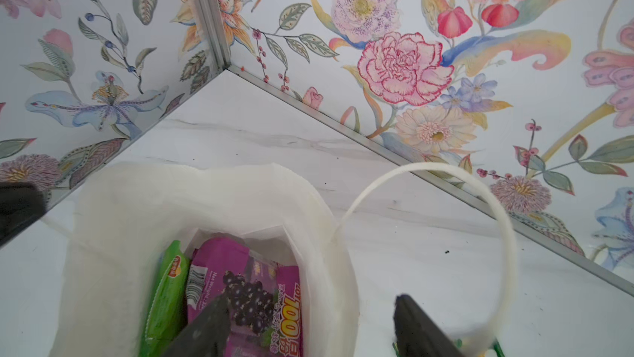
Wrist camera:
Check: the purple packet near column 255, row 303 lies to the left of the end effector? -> yes
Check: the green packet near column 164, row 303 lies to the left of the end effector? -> yes
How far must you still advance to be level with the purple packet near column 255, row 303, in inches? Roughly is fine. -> 5 in
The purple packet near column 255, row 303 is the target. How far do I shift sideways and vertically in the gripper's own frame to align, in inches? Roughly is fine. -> left 3 in, down 7 in
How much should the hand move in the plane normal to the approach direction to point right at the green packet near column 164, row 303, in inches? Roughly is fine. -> left 6 in, down 5 in
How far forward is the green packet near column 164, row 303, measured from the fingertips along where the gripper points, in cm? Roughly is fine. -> 10 cm
